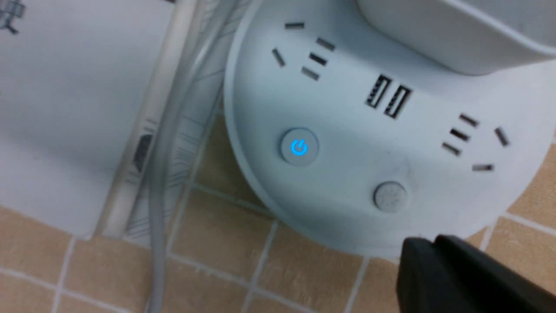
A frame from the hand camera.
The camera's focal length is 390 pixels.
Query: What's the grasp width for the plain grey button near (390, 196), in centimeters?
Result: It measures about 1.4 cm.
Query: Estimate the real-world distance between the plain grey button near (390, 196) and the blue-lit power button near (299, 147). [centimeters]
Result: That's roughly 4.2 cm.
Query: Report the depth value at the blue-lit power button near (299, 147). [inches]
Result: 6.2 in.
